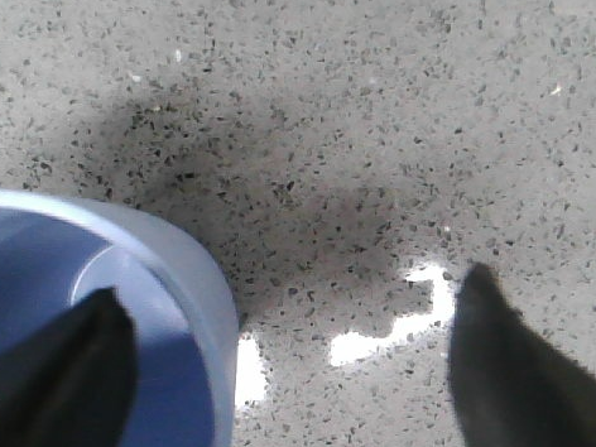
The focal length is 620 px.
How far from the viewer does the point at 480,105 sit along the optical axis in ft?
0.67

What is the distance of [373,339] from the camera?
20.7cm

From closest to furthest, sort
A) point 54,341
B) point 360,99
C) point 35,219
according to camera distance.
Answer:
1. point 54,341
2. point 35,219
3. point 360,99

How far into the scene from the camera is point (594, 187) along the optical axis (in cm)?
20.5

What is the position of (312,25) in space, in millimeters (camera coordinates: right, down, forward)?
(5, -66, 204)

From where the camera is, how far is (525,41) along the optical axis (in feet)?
0.67

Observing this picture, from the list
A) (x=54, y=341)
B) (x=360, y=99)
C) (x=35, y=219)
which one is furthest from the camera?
(x=360, y=99)

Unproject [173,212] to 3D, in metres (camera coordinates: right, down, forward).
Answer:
(-0.041, -0.004, 0.206)

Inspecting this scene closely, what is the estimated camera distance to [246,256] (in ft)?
0.68

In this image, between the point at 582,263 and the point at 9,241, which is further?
the point at 582,263

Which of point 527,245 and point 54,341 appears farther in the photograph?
point 527,245

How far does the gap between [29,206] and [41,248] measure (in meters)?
0.09

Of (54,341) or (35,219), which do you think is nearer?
(54,341)

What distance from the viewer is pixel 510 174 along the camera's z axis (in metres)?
0.20

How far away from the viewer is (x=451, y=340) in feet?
0.37

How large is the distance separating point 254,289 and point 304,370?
0.03 metres

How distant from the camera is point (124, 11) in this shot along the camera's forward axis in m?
0.20

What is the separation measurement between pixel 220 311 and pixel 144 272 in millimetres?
75

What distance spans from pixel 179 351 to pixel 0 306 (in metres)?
0.06

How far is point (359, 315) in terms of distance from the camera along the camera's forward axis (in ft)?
0.68

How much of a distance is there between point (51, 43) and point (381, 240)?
0.417 feet

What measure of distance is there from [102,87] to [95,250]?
0.05m

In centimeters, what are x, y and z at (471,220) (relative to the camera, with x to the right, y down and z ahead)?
(5.8, -0.1, 20.6)
